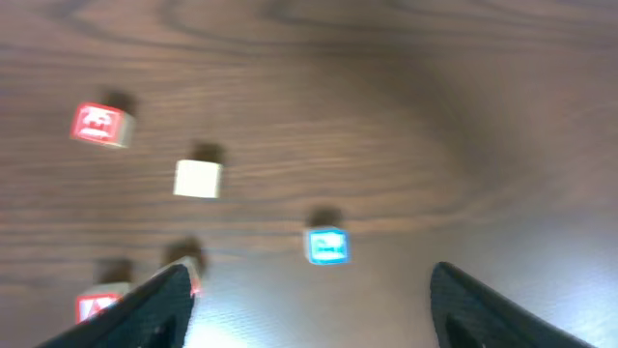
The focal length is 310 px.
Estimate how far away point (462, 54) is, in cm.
36.0
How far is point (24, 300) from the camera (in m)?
0.27
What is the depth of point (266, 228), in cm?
31.2
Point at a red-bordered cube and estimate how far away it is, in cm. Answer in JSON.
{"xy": [101, 127], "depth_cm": 26.3}
